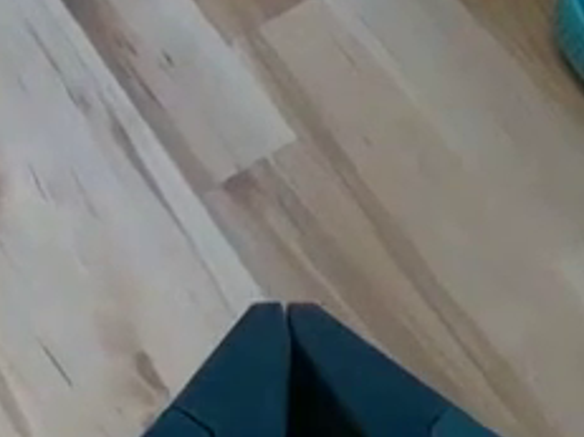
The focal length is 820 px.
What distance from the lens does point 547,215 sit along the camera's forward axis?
294 mm

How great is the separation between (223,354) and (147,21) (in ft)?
0.843

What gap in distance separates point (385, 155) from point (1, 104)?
0.482 ft

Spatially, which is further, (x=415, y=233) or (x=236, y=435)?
(x=415, y=233)

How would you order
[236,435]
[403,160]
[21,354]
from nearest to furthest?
[236,435] < [21,354] < [403,160]

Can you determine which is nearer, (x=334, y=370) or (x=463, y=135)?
(x=334, y=370)

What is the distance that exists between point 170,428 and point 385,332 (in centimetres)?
21.1

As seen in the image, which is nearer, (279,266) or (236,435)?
(236,435)

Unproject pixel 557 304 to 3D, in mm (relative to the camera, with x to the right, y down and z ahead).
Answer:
(88, 29, 282)

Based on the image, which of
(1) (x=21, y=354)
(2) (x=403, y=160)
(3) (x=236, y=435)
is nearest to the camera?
(3) (x=236, y=435)

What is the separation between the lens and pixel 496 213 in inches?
11.57

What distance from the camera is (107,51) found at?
31.5 cm

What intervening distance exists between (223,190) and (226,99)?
3.8 cm

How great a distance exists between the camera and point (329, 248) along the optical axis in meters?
0.287

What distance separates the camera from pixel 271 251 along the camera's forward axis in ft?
0.936

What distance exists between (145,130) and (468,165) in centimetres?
11.9

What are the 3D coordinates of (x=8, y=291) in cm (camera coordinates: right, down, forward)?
(-9.9, 2.6, 27.6)

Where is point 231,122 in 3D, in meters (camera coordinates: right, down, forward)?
(-0.023, -0.036, 0.304)

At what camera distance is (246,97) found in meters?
0.309

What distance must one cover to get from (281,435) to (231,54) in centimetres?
26.0

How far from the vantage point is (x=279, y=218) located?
0.951ft

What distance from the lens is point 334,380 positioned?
3.20 inches

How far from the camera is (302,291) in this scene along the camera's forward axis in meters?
0.280
